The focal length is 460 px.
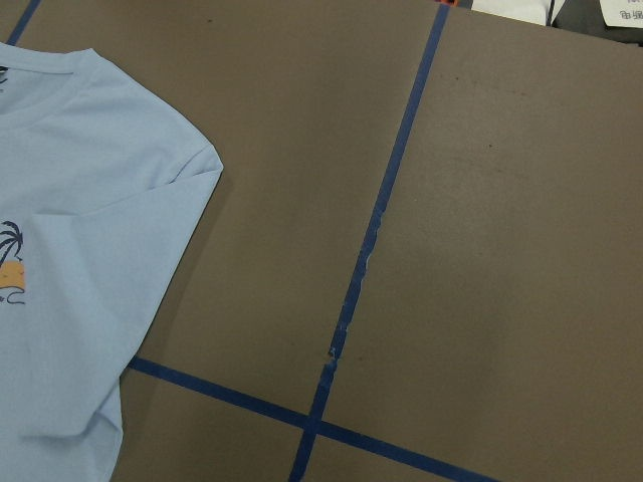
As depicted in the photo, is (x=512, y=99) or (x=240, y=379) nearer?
(x=240, y=379)

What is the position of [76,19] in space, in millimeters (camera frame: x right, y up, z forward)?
(-248, 222, 467)

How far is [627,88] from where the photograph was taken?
41.6cm

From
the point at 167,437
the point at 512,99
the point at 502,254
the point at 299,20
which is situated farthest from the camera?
the point at 299,20

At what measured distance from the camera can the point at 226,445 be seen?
35.0 centimetres

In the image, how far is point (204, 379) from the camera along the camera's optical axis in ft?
1.194

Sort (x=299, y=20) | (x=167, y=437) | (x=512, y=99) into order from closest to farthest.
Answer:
(x=167, y=437) < (x=512, y=99) < (x=299, y=20)

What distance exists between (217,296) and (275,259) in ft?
0.185

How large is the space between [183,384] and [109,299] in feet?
0.307

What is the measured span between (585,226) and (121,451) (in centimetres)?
40.9

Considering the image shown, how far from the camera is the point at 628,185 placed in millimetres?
391

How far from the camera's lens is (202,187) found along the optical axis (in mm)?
404

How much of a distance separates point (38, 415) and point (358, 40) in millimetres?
422

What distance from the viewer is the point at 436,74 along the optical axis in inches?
16.89

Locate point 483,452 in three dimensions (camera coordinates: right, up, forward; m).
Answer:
(0.118, -0.156, 0.340)

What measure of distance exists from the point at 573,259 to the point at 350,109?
0.748ft

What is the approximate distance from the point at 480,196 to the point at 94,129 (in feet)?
1.158

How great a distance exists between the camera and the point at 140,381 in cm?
36.6

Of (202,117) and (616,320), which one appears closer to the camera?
(616,320)

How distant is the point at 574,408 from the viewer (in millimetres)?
346

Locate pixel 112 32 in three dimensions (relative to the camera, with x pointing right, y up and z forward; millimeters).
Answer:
(-209, 206, 460)

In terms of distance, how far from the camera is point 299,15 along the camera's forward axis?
1.493 ft
